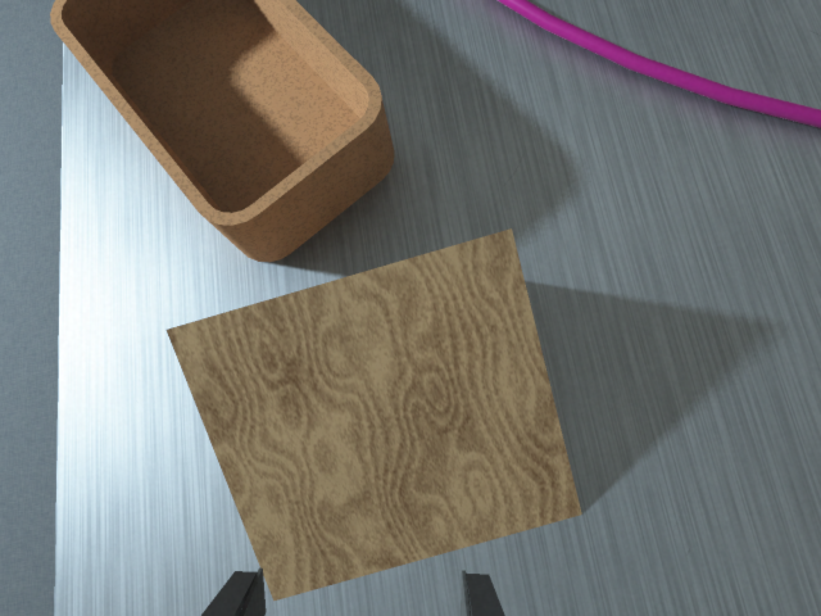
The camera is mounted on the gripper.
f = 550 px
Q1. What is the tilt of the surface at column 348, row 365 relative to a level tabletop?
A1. 28 degrees

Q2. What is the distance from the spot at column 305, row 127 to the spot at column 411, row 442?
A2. 15 centimetres

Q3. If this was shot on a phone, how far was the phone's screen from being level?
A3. 16 degrees

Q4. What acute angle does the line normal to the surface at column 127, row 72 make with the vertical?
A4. 0 degrees

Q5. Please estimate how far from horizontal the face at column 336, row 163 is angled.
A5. 90 degrees

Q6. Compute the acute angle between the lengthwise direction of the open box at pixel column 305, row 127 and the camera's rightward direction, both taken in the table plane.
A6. 50 degrees

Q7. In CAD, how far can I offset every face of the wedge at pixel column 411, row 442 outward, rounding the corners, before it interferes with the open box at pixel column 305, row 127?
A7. 4 centimetres

